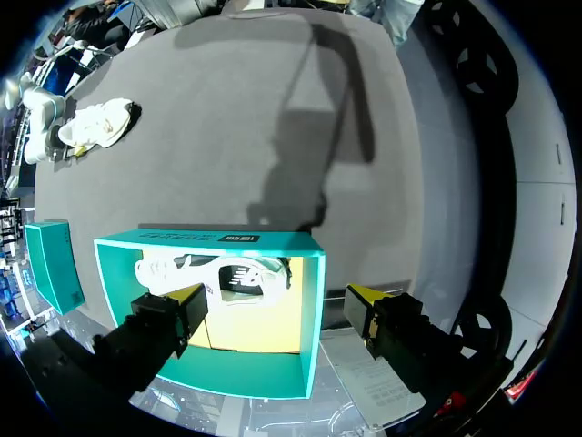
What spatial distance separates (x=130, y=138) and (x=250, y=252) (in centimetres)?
41.8

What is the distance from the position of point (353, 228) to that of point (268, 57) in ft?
1.343

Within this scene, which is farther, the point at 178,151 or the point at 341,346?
the point at 178,151

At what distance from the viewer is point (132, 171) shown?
32.9 centimetres

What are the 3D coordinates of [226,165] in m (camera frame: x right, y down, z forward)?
(-0.107, -0.097, 0.335)

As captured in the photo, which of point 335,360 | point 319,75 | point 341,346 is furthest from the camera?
point 319,75

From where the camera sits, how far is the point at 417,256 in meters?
0.365

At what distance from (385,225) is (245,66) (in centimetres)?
45.1

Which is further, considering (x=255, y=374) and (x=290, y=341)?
(x=290, y=341)

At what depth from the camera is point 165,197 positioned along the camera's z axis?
1.105 ft

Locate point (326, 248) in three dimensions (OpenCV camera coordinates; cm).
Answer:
(7.7, 5.7, 35.4)

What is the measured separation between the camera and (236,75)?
1.039 ft

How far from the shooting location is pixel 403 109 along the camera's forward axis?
13.08 inches

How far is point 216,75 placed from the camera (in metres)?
0.315

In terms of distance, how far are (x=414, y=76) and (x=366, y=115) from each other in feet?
0.813

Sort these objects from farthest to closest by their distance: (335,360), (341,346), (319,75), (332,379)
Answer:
1. (332,379)
2. (319,75)
3. (341,346)
4. (335,360)

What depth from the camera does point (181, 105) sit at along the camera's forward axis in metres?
0.320

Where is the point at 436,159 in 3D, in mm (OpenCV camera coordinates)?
(372, -142, 346)

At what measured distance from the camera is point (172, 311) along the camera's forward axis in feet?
0.210

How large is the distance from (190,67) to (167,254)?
1.368ft

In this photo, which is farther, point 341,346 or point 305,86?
point 305,86

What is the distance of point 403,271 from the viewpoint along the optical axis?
366 mm

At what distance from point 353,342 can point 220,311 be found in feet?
0.911
